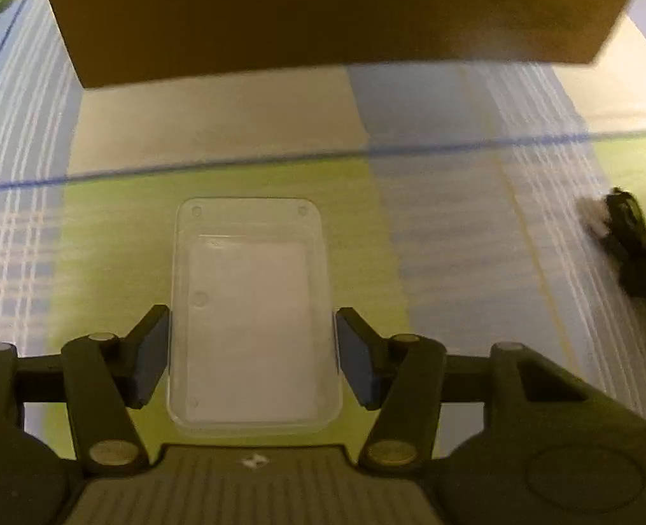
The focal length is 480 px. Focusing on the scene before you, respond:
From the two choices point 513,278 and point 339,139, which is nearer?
point 513,278

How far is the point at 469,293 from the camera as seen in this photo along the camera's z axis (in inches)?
7.83

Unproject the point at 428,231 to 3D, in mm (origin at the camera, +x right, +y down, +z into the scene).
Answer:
(48, -13, 209)

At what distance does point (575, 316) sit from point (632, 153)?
13.0 centimetres

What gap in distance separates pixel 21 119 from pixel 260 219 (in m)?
0.157

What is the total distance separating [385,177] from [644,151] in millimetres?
188

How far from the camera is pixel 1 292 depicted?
6.71 inches

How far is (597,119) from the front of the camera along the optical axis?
256 mm

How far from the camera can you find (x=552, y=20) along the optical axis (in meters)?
0.233

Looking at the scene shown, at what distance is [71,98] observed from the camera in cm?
21.6

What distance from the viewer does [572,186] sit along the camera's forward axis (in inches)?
9.08

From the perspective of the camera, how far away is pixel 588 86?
10.56 inches

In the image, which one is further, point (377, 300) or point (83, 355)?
point (377, 300)

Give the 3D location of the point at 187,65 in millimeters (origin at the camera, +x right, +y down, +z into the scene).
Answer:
(-69, -102, 222)

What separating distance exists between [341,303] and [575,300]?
0.374 feet

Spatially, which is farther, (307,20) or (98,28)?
(307,20)

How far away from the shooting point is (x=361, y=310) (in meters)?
0.190

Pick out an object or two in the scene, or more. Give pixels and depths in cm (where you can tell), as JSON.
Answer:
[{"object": "clear plastic case", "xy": [254, 313]}, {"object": "bench", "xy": [490, 179], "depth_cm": 22.5}]
